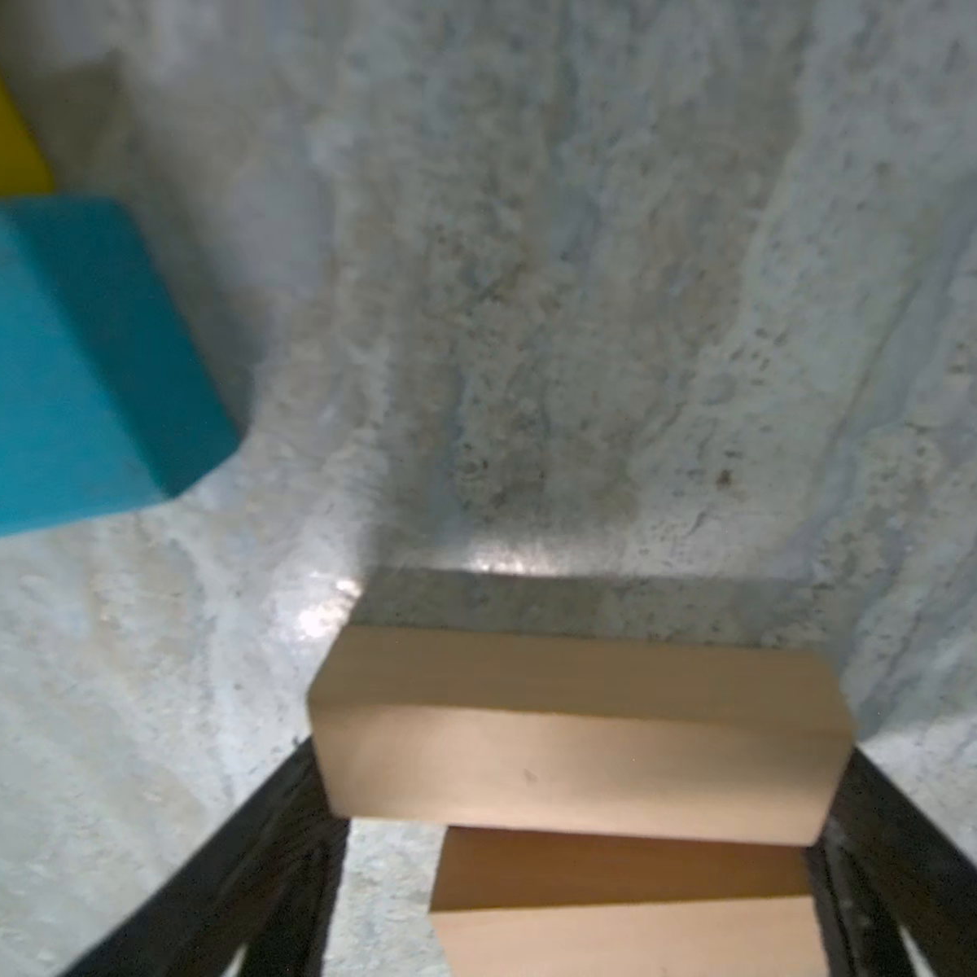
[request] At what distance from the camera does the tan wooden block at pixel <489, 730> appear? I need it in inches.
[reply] 2.9 in
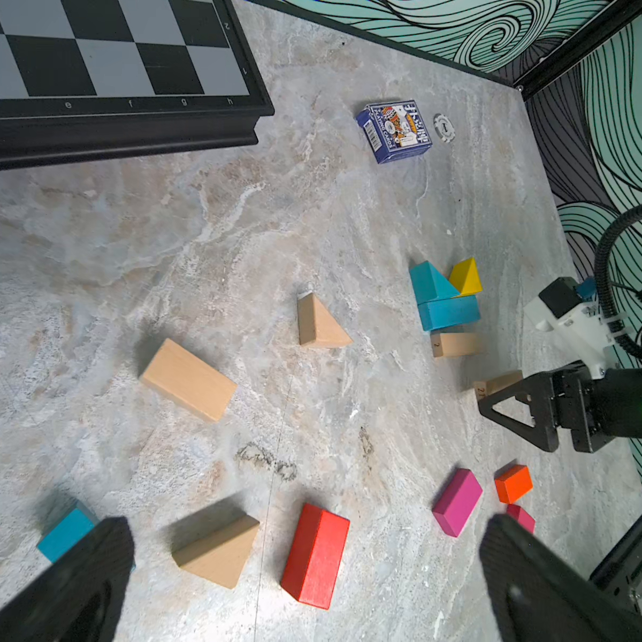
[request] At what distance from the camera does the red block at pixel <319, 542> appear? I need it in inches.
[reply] 10.6 in
